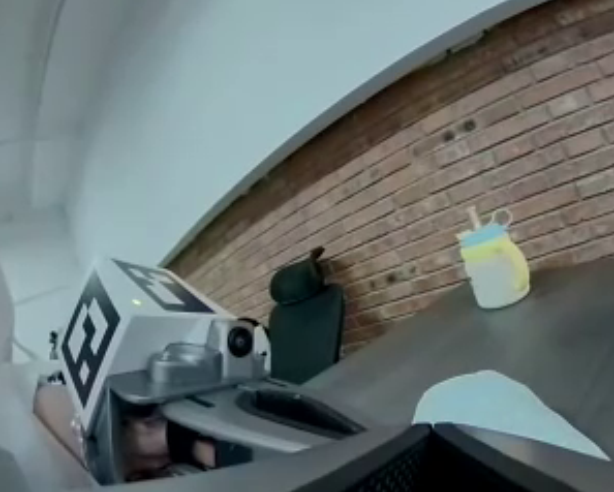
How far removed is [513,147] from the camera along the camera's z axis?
0.73m

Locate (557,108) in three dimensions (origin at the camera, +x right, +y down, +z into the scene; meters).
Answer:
(0.632, -0.402, 0.621)

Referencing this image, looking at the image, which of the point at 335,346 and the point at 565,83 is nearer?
the point at 565,83

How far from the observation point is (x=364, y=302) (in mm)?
1203

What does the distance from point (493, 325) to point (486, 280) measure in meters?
0.10

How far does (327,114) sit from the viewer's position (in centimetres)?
101.9

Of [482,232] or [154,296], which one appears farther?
[482,232]

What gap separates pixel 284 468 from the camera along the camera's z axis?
0.241 ft

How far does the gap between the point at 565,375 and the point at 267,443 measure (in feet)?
1.06

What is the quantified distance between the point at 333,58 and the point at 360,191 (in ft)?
1.47

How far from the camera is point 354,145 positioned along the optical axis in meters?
1.09

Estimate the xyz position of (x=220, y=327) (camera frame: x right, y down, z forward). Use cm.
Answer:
(-5.1, 4.6, 18.6)

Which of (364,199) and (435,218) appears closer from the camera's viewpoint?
(435,218)

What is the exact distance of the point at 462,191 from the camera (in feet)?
2.82

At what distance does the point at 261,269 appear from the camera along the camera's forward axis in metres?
1.59

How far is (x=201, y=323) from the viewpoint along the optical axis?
7.27 inches

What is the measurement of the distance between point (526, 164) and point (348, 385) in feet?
2.44
